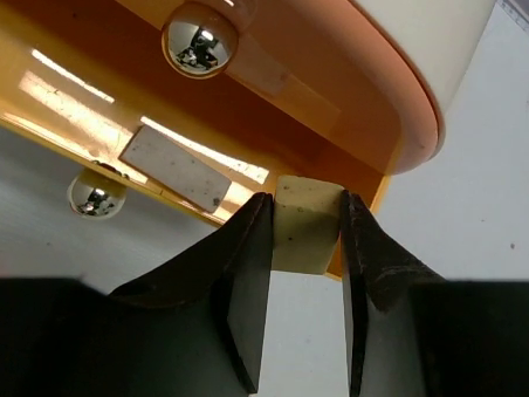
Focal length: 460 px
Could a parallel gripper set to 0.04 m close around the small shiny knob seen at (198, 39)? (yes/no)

Yes.

